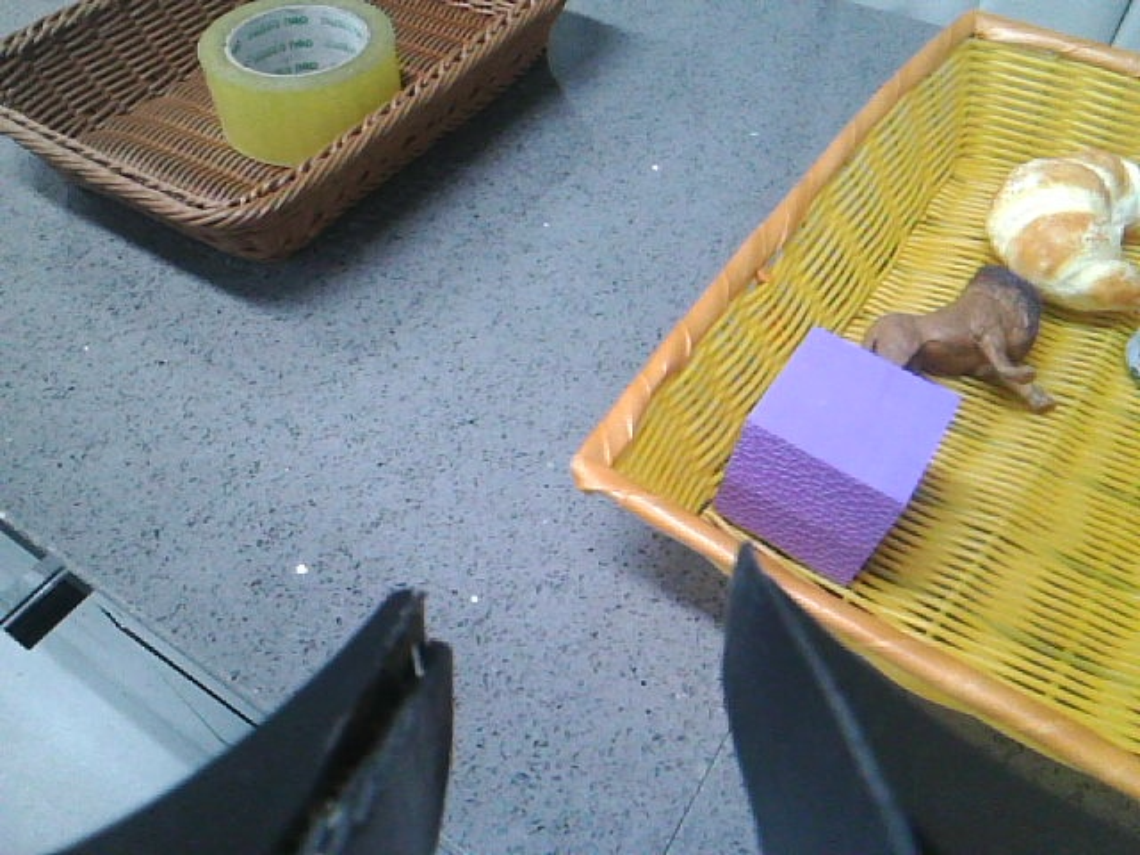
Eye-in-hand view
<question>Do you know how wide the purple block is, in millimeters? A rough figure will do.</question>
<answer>59</answer>
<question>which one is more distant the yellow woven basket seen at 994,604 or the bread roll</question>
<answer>bread roll</answer>
